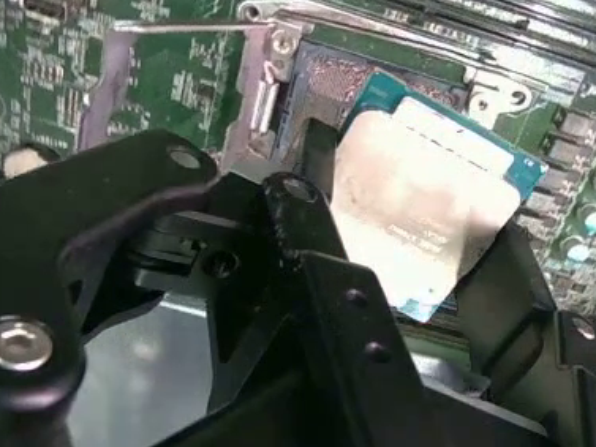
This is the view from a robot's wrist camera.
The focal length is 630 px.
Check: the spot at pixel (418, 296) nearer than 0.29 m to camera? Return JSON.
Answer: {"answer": true}
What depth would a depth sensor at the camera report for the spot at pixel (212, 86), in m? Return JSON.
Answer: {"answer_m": 0.224}
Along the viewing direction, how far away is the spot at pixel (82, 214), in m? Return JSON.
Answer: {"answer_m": 0.088}
